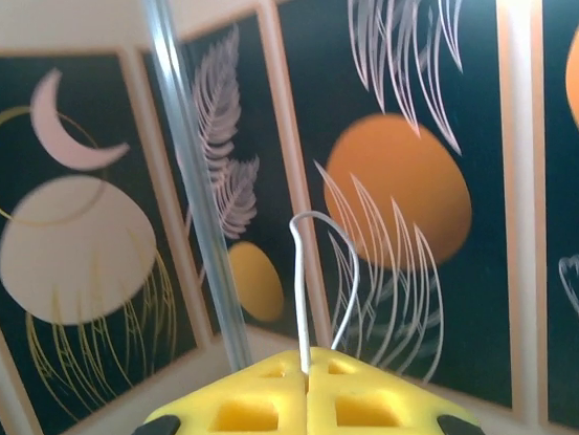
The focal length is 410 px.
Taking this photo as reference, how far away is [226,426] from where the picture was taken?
73mm

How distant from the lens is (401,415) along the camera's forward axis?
0.214 feet

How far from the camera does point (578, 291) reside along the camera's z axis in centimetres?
46.2

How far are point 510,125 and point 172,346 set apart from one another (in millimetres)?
729

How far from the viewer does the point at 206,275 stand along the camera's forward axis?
907 mm

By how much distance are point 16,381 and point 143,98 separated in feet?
1.72

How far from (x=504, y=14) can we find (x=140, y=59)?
61.8 cm

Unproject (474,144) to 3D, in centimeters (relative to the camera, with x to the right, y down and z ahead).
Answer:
(22.2, -8.8, 49.0)

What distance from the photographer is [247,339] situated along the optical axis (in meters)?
0.96

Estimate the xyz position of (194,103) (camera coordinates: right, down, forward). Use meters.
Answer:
(-0.187, -0.225, 0.819)

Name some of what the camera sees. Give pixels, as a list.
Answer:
- thin white cable (301, 281)

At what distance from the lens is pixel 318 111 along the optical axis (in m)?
0.63

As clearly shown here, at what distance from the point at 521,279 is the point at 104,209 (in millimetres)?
668

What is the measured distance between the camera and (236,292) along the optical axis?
925 mm

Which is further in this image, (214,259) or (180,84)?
(214,259)

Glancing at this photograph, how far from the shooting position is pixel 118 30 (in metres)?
0.74

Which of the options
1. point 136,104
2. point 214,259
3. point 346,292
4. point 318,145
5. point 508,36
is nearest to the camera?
point 508,36
